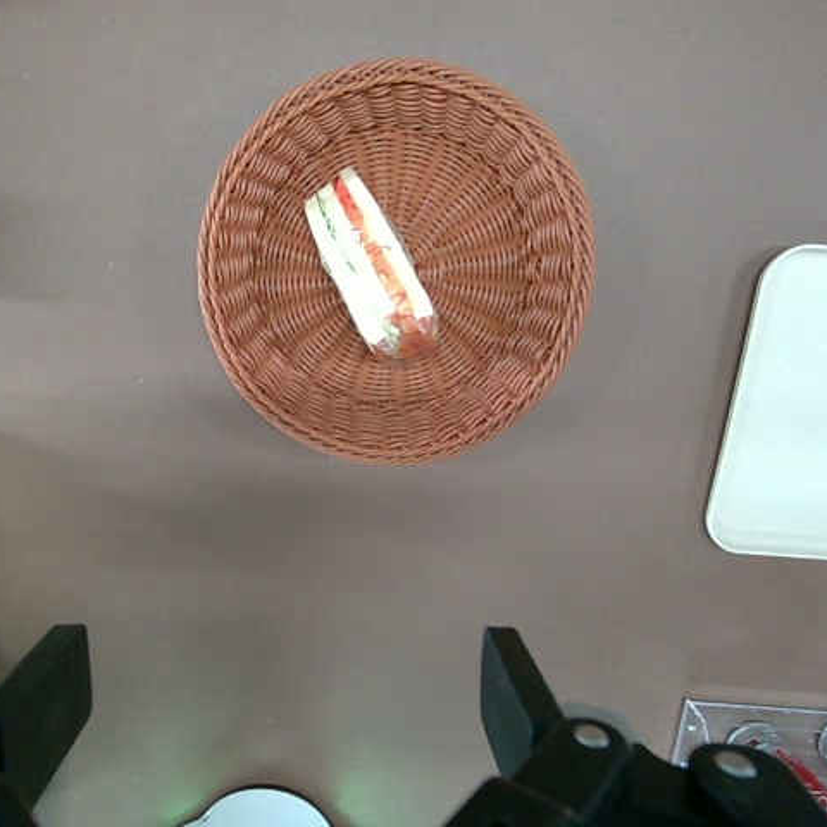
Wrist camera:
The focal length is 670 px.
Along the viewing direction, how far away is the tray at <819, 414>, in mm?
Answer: From the lens, the tray at <819, 414> is about 561 millimetres away.
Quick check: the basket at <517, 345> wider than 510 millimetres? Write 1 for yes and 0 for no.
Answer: 0
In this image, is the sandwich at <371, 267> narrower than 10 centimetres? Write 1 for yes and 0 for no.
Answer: 1
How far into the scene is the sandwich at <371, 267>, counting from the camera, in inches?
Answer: The range from the camera to the sandwich at <371, 267> is 17.4 inches.
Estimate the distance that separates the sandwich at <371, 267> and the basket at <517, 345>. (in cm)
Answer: The real-world distance between the sandwich at <371, 267> and the basket at <517, 345> is approximately 15.7 centimetres.
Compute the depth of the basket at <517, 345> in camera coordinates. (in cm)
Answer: Seen from the camera, the basket at <517, 345> lies at a depth of 53.3 centimetres.
